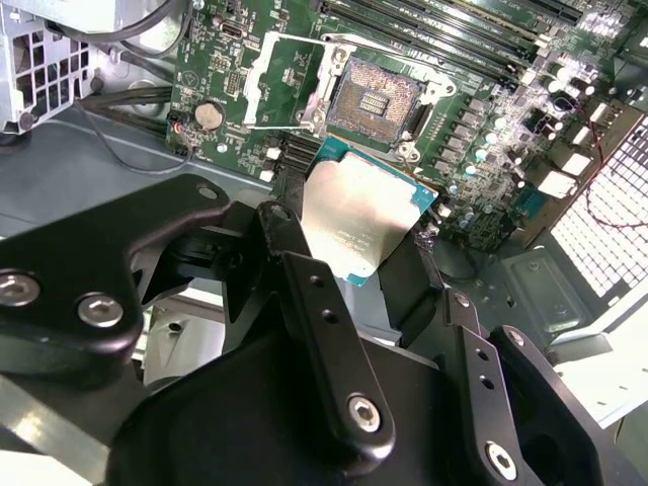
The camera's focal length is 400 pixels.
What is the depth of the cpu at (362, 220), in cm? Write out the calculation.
Real span: about 4.0 cm
Opposite edges: (304, 187), (400, 241)
Apparent span = sqrt((400 - 304)^2 + (241 - 187)^2) = 110 px
Depth = focal length * real span / apparent span = 400 * 4.0 / 110 = 14.5 cm
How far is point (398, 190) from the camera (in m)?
0.14
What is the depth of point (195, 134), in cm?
31.4
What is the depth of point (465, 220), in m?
0.34
